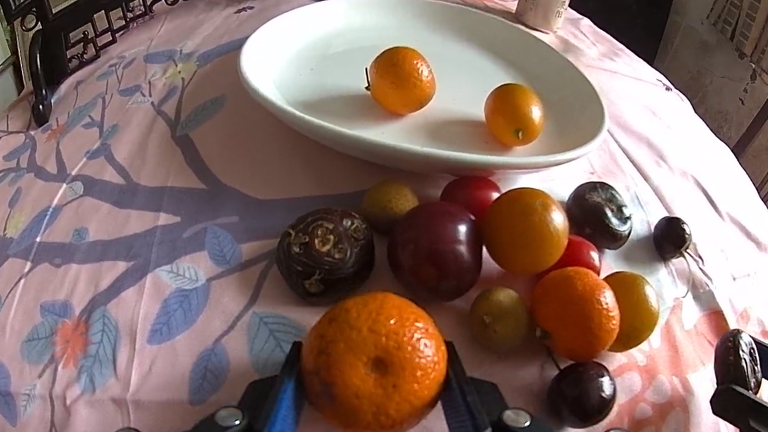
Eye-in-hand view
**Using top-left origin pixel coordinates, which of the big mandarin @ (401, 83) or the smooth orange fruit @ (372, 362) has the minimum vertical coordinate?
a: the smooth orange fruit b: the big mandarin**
b: the big mandarin

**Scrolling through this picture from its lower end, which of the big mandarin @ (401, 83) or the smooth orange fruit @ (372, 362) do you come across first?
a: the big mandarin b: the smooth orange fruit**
b: the smooth orange fruit

